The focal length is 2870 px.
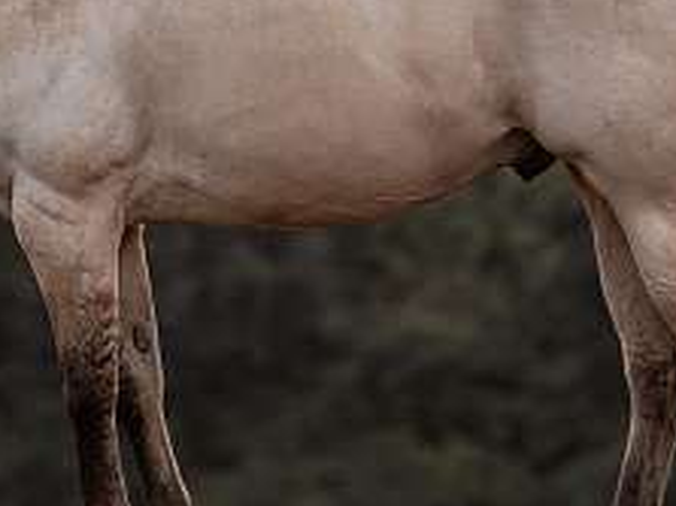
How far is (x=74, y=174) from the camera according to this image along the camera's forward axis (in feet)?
35.4

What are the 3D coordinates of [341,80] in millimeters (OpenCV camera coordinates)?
(12, -647, 10744)

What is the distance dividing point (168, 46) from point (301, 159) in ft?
2.16

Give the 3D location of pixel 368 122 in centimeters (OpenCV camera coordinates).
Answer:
(11, -49, 1076)

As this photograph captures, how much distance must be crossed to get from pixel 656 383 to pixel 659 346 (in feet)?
0.46

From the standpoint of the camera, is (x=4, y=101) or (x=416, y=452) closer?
(x=4, y=101)

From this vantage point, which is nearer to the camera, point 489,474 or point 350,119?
point 350,119

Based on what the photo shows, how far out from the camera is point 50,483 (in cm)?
4669

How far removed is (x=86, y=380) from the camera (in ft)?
35.9

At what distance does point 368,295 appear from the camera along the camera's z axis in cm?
4865

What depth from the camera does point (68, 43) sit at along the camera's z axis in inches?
427

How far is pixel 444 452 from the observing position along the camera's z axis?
46.4 meters

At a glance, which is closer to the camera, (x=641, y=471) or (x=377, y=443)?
(x=641, y=471)

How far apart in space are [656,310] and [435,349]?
35698mm

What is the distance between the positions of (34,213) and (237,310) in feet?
121

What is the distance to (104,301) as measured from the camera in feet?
35.7

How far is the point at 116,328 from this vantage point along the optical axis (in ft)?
35.9

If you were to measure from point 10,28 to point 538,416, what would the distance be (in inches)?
1437

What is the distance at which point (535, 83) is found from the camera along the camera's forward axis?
10.6m

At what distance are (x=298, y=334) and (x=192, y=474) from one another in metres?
2.92

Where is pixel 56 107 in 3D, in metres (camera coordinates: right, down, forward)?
(-1.06, -0.55, 10.80)
